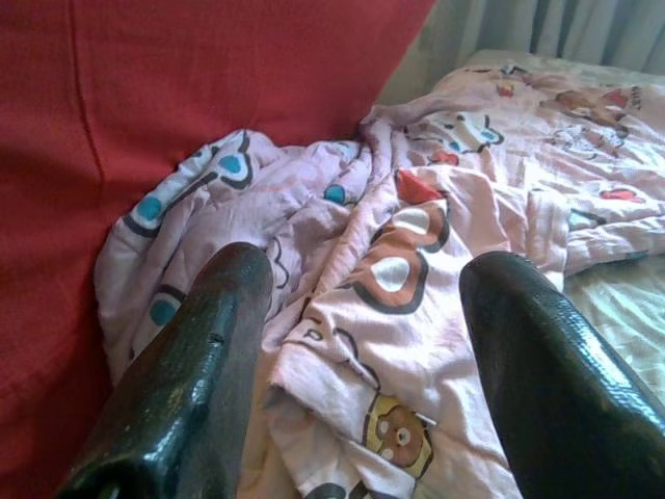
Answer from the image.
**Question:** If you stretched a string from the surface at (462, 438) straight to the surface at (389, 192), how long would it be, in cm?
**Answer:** 26.4

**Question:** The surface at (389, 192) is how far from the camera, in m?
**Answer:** 0.478

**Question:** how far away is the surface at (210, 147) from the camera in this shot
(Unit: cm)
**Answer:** 46.2

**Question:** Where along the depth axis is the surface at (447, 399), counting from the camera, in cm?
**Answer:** 33.8

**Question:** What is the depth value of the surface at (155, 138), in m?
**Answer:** 0.374

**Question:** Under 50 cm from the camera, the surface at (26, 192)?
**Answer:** Yep

